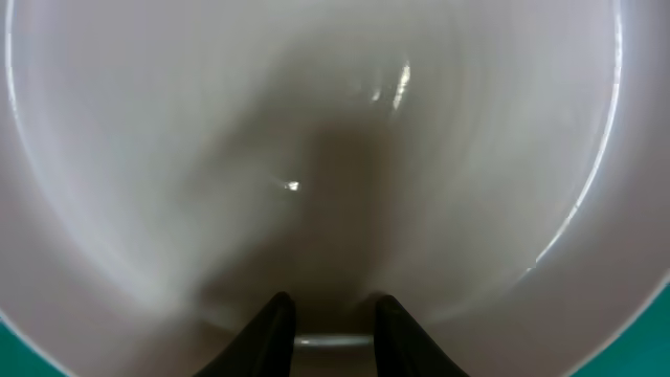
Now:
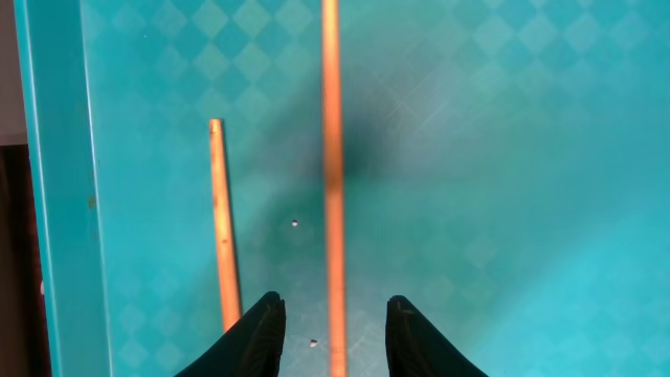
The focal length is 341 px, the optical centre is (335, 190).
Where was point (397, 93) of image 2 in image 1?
out of view
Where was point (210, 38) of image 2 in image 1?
out of view
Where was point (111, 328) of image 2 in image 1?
out of view
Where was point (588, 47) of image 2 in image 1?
out of view
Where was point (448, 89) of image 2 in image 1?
out of view
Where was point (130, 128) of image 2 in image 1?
out of view
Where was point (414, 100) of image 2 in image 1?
out of view
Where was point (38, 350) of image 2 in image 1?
out of view
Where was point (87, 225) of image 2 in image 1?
out of view
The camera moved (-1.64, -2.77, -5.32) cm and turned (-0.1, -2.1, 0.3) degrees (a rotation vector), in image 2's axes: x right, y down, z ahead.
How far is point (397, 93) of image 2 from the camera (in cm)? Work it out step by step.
Match in image 1: out of view, so can't triangulate
Depth by eye ~ 13.9 cm
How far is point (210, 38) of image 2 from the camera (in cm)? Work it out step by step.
Match in image 1: out of view, so can't triangulate
Depth by eye ~ 14.0 cm
